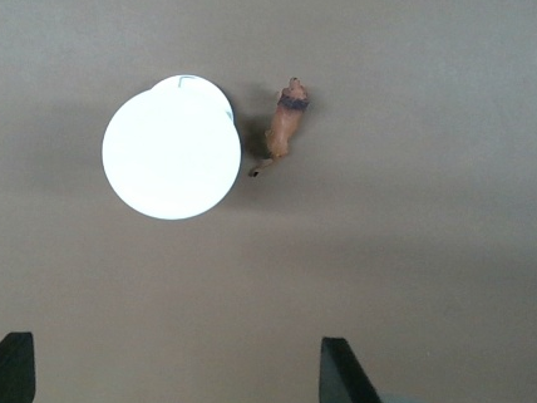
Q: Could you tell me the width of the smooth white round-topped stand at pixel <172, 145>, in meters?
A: Maybe 0.113 meters.
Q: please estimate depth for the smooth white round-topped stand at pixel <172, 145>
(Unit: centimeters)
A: Around 40.3 centimeters.
